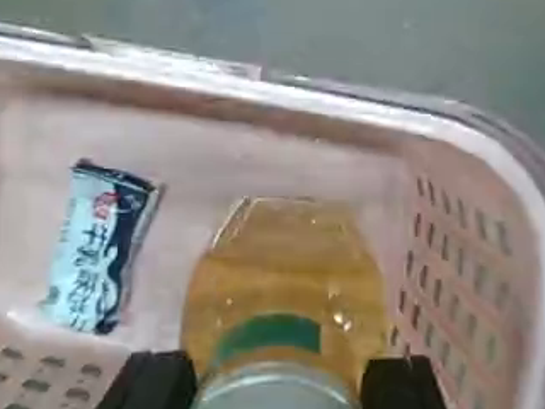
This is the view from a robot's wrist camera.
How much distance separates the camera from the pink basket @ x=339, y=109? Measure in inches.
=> 8.3 inches
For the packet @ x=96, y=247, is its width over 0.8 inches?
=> yes
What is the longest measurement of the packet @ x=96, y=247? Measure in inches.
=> 3.6 inches
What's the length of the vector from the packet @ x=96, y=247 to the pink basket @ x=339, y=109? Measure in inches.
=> 8.0 inches
